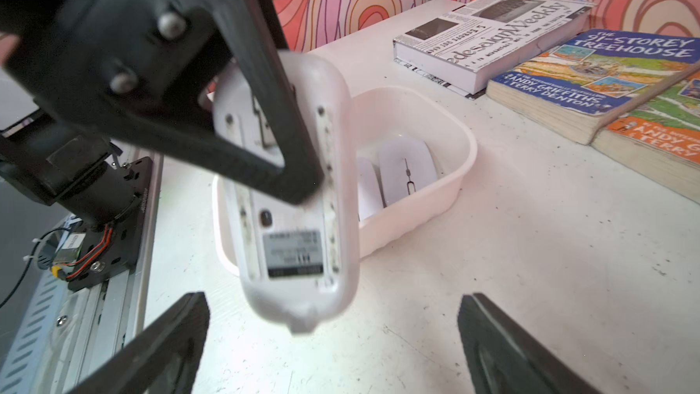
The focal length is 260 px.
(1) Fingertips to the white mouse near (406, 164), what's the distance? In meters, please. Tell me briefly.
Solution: approx 0.207 m
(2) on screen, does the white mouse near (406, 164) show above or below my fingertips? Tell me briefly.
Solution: The white mouse near (406, 164) appears above the fingertips in the picture.
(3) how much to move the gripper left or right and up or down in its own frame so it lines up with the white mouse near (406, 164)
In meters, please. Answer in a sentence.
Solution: Go 0.072 m right and 0.043 m down.
